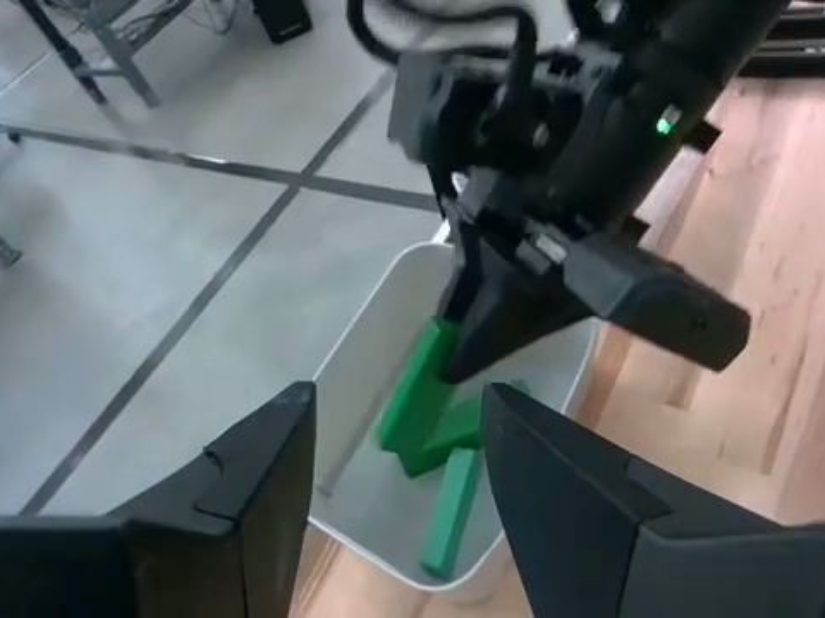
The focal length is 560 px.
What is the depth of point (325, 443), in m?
0.368
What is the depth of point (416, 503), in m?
0.356
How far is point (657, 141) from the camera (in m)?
0.206
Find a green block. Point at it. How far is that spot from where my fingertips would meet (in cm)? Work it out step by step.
Where the fingertips would meet: at (409, 411), depth ~ 11.0 cm
Green block: at (463, 466), depth ~ 33.7 cm
Forward = object depth - fingertip depth = 33.7 - 11.0 = 22.7 cm
Right of the fingertips ~ 5.4 cm
Down from the fingertips ~ 7.3 cm
Straight-line distance = sqrt(forward**2 + right**2 + down**2) = sqrt(22.7**2 + 5.4**2 + 7.3**2) = 24.4 cm
